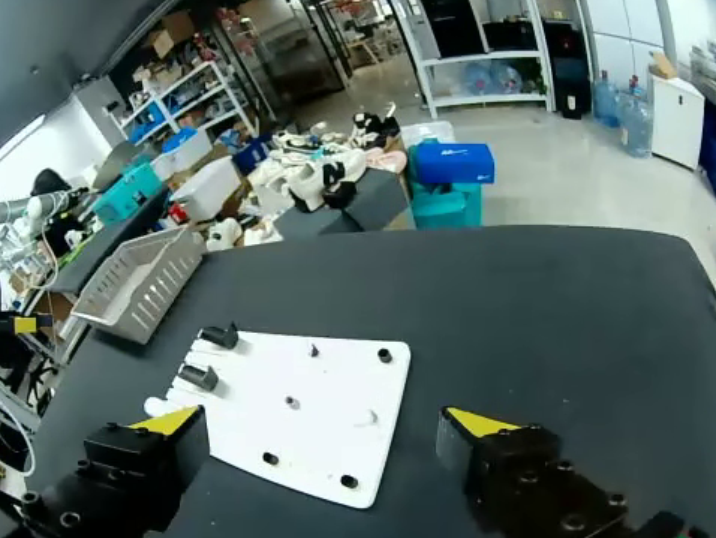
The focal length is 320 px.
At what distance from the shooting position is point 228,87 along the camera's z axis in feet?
9.44

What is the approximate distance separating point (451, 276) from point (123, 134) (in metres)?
5.55

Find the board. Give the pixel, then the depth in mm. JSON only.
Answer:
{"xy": [318, 369], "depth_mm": 306}

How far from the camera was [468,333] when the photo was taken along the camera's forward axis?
0.29m

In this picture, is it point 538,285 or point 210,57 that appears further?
point 210,57

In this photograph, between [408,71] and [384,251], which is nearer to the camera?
[384,251]

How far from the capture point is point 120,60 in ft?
10.03

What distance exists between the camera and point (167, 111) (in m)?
3.27

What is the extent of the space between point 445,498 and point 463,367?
0.12 metres

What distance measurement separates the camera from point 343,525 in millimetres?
193

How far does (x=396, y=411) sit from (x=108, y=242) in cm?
147.2

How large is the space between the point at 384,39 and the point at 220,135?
3.06 metres

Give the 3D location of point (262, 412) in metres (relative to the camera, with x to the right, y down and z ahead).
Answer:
(-0.095, 0.146, 0.287)

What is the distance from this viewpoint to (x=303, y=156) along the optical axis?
3.784 ft

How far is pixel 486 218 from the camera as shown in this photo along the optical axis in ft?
5.02

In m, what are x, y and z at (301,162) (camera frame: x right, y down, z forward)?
(-0.205, -0.407, 1.141)

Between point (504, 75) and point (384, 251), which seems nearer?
point (384, 251)

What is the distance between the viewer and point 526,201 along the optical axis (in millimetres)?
1531
